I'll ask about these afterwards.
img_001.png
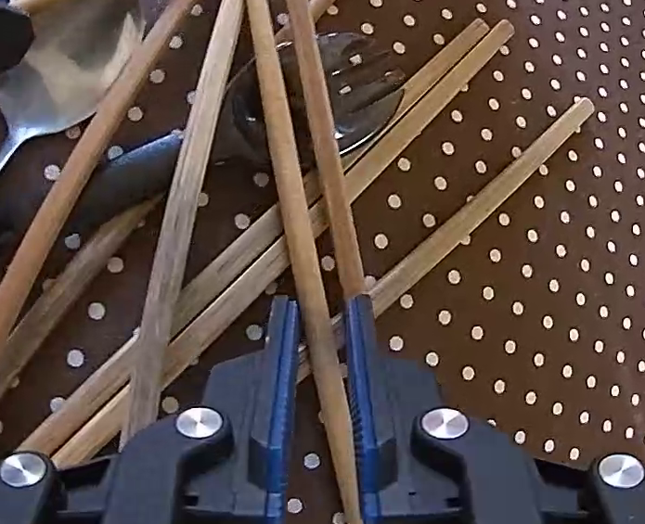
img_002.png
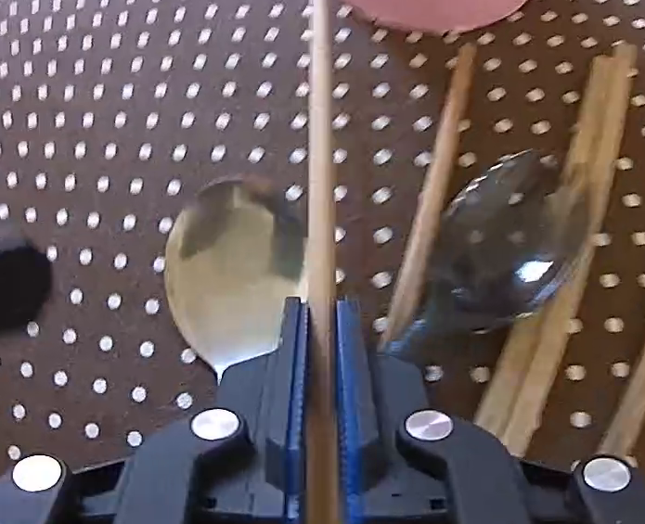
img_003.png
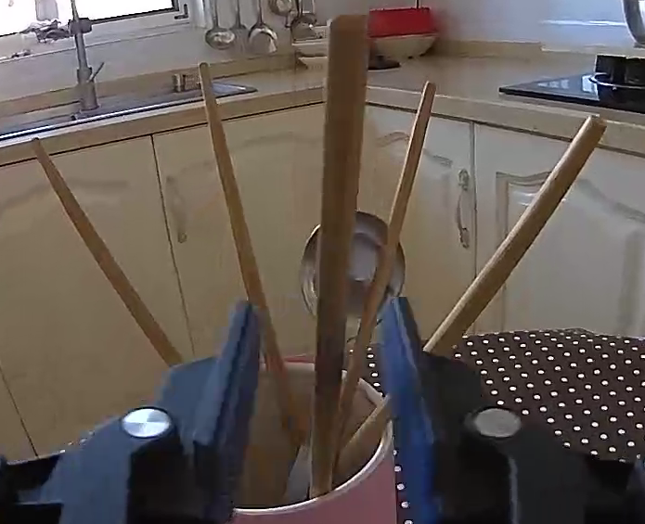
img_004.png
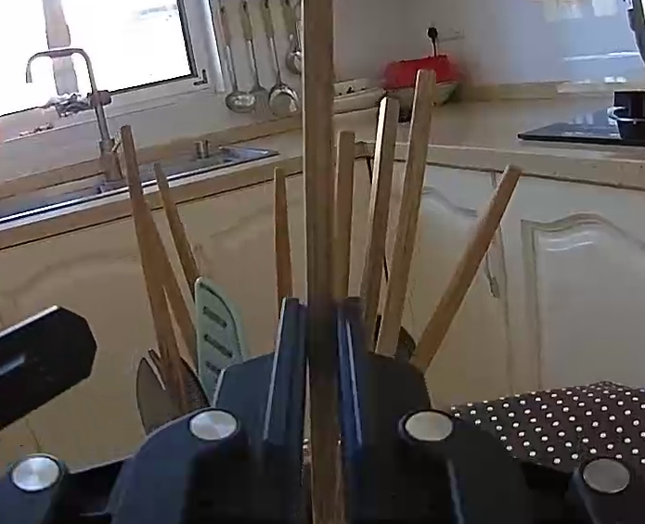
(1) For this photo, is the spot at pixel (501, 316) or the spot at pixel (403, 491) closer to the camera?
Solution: The spot at pixel (403, 491).
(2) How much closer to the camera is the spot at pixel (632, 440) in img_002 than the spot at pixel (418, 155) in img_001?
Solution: 1.6 inches.
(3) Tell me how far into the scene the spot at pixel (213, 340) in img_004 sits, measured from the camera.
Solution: 8.3 inches.
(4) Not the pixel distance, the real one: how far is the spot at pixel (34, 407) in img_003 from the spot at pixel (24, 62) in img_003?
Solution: 36.0 inches.
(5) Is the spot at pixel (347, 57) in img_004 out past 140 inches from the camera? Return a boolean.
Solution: False
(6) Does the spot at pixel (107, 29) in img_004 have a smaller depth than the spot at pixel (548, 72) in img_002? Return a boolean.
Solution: False
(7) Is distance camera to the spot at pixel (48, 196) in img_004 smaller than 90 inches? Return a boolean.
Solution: True
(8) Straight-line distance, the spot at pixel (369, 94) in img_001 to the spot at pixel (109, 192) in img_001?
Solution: 3.0 inches.
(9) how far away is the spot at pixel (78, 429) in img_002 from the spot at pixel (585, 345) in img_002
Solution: 5.0 inches.
